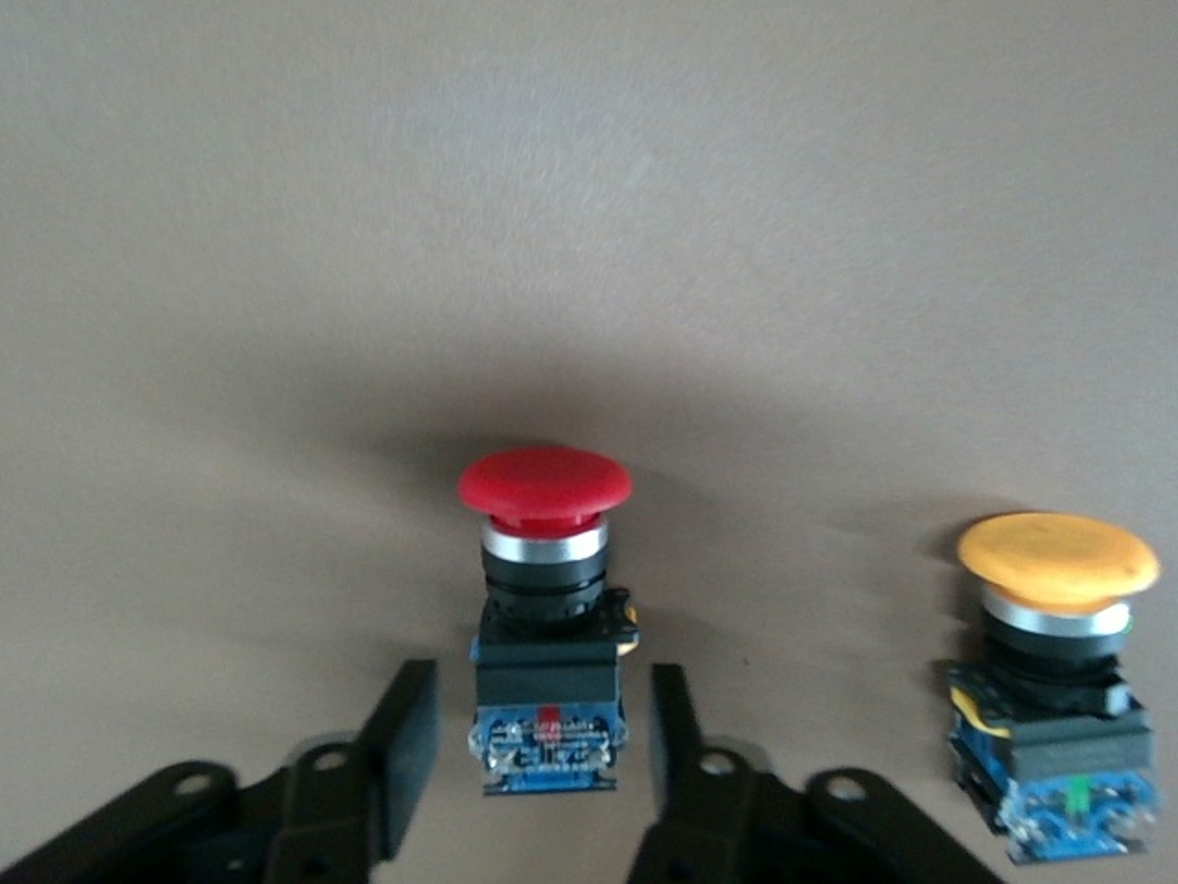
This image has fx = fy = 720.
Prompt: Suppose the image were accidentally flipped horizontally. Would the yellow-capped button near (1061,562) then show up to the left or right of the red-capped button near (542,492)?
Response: left

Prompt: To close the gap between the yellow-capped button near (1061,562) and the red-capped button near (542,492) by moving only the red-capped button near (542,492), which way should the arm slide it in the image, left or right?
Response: right

